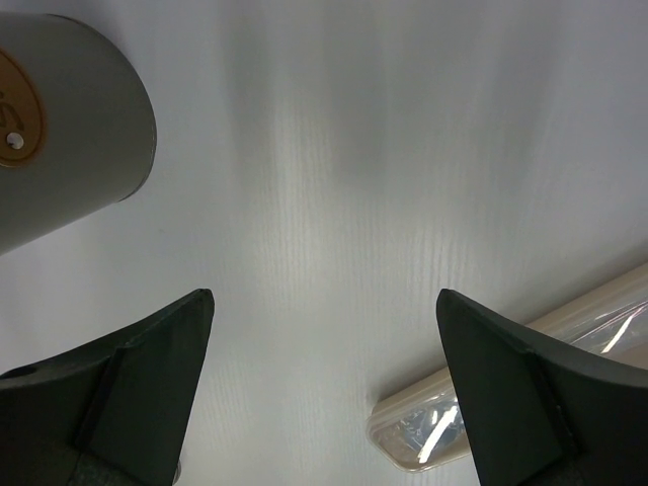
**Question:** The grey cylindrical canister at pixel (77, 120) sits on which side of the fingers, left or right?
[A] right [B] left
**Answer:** B

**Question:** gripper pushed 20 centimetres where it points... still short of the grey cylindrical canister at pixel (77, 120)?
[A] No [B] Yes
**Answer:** A

